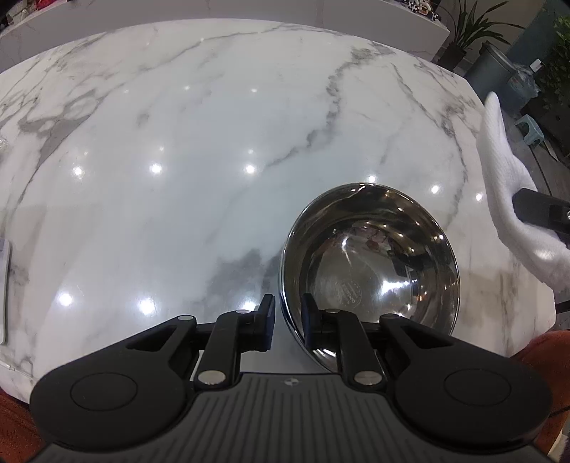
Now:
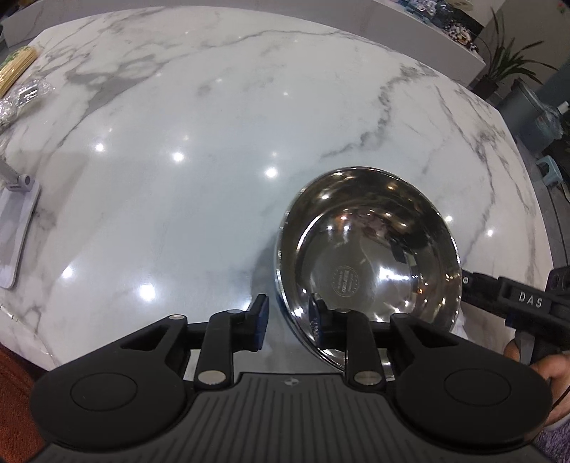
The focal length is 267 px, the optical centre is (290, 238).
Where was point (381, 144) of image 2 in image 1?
[330, 140]
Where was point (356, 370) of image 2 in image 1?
on the gripper
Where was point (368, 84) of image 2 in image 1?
[314, 76]
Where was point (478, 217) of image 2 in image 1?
[449, 199]
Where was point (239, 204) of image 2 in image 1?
[184, 235]
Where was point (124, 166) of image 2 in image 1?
[77, 213]
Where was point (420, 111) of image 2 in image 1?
[375, 95]
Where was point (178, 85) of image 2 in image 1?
[118, 118]
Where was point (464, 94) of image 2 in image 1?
[425, 67]
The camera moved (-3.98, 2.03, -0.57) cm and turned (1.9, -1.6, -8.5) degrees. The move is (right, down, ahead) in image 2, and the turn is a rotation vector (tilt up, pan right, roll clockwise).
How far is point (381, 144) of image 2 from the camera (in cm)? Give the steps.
Same point in image 1: (330, 140)
Lens distortion: too large to triangulate
Depth by eye ≈ 28.9 cm
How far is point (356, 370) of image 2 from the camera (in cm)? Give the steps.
Same point in image 1: it moves with the camera, so can't triangulate
Depth by eye ≈ 6.2 cm
